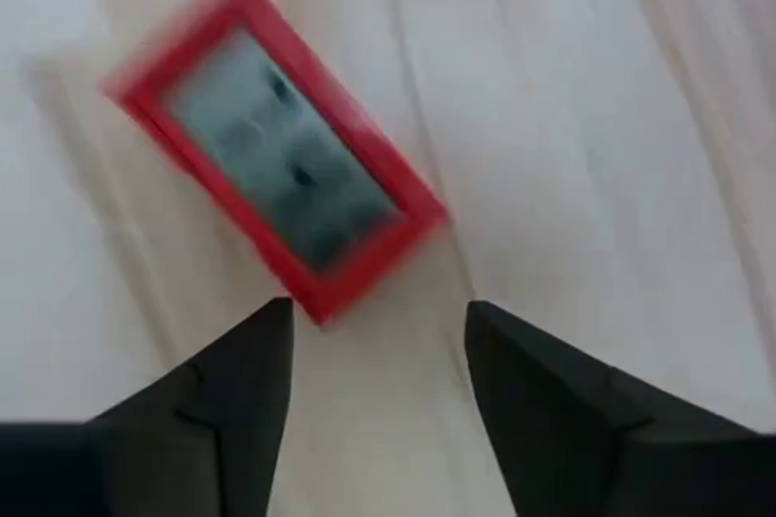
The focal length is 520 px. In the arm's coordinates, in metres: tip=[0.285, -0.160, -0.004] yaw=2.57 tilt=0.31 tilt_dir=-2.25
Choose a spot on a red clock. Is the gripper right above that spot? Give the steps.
Red clock: pixel (355, 197)
Spot straight below the gripper: (379, 316)
Offset right in the image ≈ -0.007 m
Offset up in the image ≈ 0.026 m
Image right, in the arm's axes = (cos(yaw), sin(yaw)) = (cos(2.57), sin(2.57)) = (-0.841, 0.541)
Image up, in the arm's axes = (-sin(yaw), cos(yaw)) = (-0.541, -0.841)
Move = offset right × image right + offset up × image up = -0.007 × (-0.841, 0.541) + 0.026 × (-0.541, -0.841) = (-0.008, -0.026) m
Target = tip + move = (0.285, -0.160) + (-0.008, -0.026) = (0.277, -0.186) m
Distance to move = √((-0.008)² + (-0.026)²) = 0.027 m
Lined up (within 0.02 m)? 0.027 ≥ 0.02, so no
